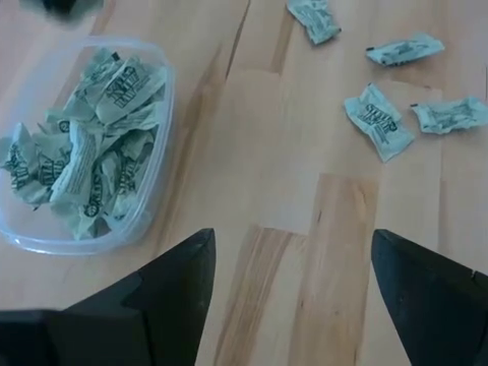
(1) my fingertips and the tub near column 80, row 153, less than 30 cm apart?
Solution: Yes
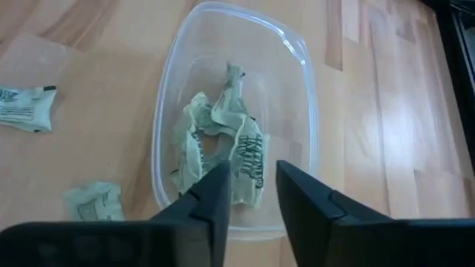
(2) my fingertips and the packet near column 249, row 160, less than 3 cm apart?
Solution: No
